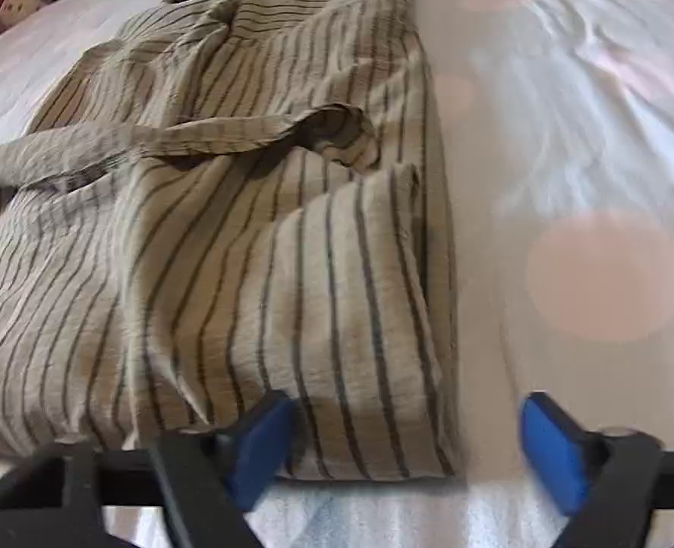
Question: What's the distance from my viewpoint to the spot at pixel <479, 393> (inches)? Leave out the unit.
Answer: 7

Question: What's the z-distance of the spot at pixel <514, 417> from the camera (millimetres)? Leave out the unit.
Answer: 163

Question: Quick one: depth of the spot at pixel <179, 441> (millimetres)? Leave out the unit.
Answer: 92

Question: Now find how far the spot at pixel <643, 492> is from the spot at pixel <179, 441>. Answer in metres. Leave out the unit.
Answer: 0.07

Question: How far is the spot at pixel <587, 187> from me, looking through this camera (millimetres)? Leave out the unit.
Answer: 235

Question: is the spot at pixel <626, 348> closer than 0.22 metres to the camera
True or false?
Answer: True

